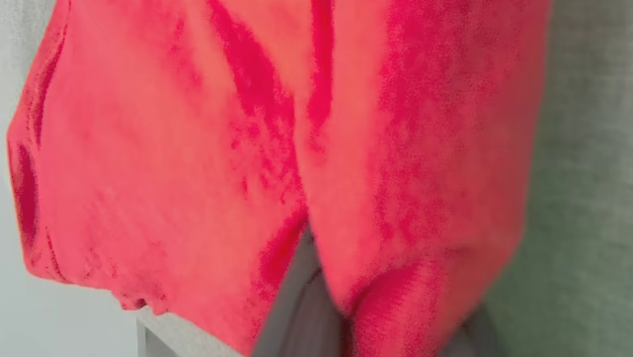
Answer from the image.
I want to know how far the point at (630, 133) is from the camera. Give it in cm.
7.6 centimetres
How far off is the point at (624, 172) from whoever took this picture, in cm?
7.9 centimetres
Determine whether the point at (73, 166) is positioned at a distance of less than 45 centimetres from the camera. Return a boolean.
True
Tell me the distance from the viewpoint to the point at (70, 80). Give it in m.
0.177 metres
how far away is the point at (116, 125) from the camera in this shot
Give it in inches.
6.2 inches
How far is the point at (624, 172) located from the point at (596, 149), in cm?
0.6 centimetres
